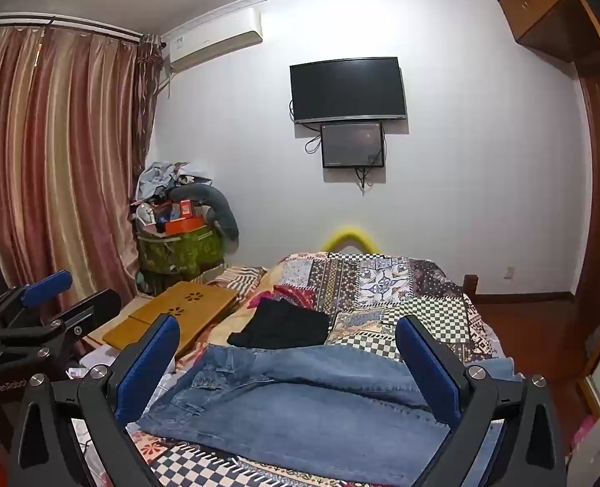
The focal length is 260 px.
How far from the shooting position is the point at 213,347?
24.20 inches

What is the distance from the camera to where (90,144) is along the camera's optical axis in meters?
1.246

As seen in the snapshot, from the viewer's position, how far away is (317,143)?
5.370ft

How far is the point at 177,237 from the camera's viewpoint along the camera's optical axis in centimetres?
160.2

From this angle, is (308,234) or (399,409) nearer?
(399,409)

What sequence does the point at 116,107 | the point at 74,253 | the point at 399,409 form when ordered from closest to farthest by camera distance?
the point at 399,409 → the point at 74,253 → the point at 116,107

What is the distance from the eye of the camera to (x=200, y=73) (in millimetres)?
1696

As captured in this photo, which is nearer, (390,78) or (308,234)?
(390,78)

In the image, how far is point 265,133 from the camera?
1.710 metres

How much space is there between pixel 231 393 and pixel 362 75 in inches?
67.79

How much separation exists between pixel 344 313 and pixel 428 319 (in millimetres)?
290

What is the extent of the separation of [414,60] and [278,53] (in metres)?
0.964

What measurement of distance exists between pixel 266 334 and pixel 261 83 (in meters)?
1.693

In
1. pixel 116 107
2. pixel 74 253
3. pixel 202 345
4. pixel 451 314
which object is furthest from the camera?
pixel 116 107

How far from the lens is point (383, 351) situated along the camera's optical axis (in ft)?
1.749

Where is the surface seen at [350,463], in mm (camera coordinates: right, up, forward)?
(72, -291, 243)

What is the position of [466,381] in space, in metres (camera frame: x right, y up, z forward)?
(0.057, -0.046, 0.064)

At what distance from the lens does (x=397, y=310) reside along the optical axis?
67.6 centimetres

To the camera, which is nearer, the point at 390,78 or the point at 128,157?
the point at 390,78

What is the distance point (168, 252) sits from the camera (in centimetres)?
165.9

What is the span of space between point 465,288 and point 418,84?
1.281 m

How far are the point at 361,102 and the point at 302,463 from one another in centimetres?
168.8

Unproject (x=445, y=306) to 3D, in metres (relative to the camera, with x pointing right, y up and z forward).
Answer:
(0.453, -0.191, 0.688)
